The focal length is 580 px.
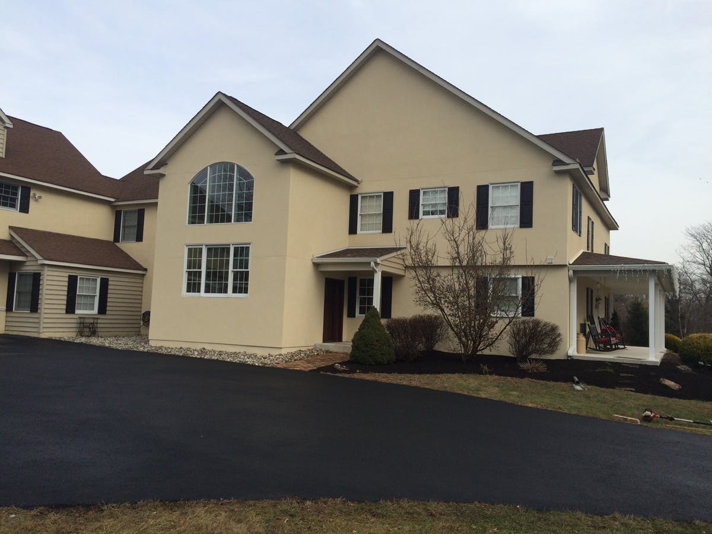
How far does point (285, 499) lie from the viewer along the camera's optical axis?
543cm

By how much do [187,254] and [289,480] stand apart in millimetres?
13799

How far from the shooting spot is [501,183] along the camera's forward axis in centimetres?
1780

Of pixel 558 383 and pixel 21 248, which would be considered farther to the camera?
pixel 21 248

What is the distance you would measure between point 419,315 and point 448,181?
176 inches

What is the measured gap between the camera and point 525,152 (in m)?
17.5

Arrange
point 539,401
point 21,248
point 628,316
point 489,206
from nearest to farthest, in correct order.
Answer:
point 539,401, point 489,206, point 21,248, point 628,316

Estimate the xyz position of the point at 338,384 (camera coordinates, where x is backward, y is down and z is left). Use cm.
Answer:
(-1250, 253, 38)

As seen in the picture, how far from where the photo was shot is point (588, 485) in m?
6.30

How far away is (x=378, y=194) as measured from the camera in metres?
19.8

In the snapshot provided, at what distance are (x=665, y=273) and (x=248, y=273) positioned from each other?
12199mm

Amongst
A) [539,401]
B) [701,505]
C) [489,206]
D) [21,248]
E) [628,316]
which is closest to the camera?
[701,505]

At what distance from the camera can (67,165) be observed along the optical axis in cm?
2500

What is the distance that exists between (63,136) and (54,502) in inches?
1033

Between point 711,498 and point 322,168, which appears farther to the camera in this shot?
point 322,168

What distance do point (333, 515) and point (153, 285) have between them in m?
15.4

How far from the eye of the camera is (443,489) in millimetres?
5934

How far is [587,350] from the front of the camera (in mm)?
19500

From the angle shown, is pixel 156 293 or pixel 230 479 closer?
pixel 230 479

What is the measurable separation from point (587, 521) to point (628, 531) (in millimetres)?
335

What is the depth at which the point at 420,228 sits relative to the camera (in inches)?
741

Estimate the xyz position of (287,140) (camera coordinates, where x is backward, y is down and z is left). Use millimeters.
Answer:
(-17891, -3914, 2117)

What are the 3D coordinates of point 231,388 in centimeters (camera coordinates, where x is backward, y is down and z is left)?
(-1136, 239, 244)
